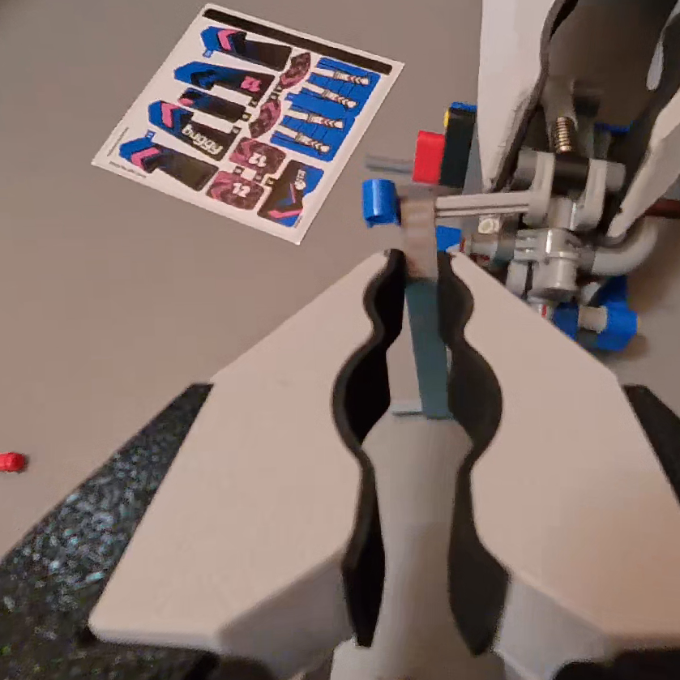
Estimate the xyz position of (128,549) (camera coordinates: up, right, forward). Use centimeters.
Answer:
(-2.3, -2.3, 7.6)

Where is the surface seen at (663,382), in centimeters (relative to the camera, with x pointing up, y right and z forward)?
(-1.2, 9.3, 17.6)

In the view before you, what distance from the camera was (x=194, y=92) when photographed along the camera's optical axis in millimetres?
245

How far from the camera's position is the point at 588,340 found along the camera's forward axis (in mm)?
168

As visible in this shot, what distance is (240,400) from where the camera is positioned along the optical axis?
9.6 centimetres

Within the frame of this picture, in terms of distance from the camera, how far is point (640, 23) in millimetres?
219

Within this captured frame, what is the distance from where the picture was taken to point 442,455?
18.2cm

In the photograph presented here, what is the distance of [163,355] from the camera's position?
21.0cm

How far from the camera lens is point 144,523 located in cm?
7.9

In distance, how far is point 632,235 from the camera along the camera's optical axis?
0.15 meters

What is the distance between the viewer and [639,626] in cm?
6.2
